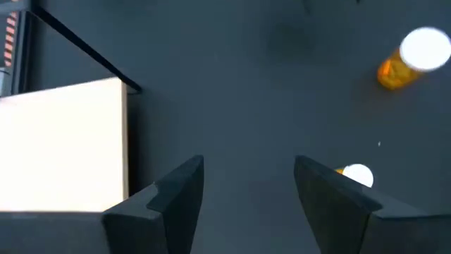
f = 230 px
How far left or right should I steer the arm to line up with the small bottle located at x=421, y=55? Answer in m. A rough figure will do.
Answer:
right by 0.19m
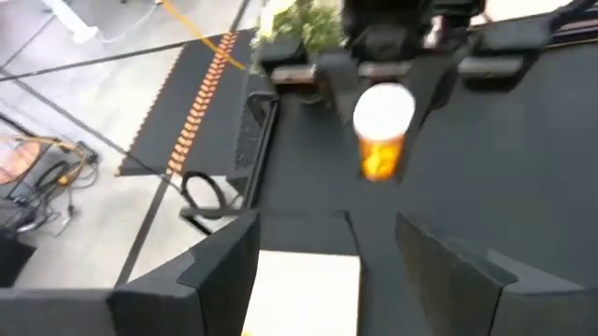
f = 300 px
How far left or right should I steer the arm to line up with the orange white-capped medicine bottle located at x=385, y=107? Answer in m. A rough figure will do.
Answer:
right by 0.03m
